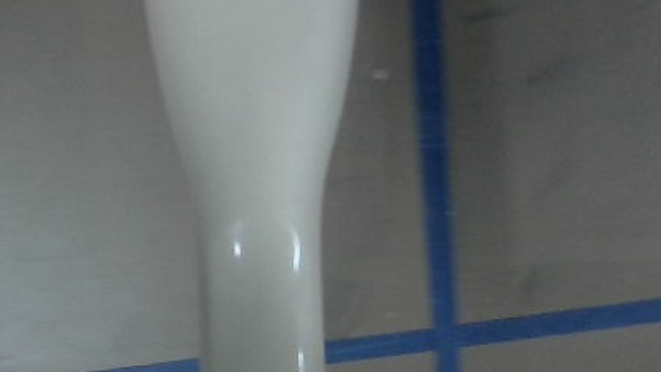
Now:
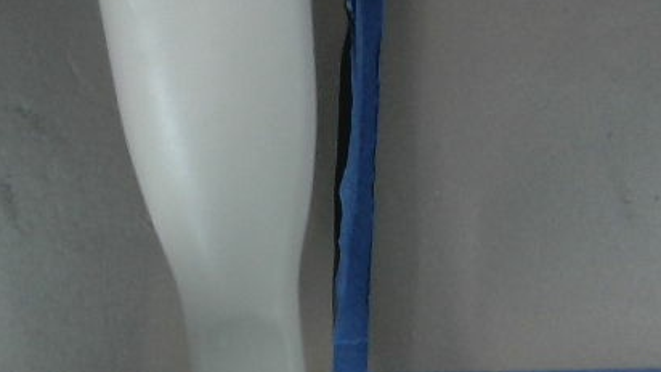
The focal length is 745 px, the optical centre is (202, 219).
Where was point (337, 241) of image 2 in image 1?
out of view
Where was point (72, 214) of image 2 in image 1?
out of view
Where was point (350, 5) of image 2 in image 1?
out of view
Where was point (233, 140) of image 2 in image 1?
out of view
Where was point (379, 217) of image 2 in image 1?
out of view
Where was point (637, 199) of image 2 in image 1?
out of view
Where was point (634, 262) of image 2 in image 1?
out of view
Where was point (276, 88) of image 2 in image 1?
out of view
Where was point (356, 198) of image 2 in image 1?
out of view
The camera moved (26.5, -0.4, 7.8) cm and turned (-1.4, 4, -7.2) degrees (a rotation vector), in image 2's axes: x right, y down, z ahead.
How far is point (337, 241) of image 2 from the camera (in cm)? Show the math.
Same point in image 1: out of view, so can't triangulate
Estimated depth ≈ 20.1 cm
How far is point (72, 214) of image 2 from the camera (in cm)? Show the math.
Same point in image 1: out of view, so can't triangulate
Estimated depth ≈ 20.0 cm
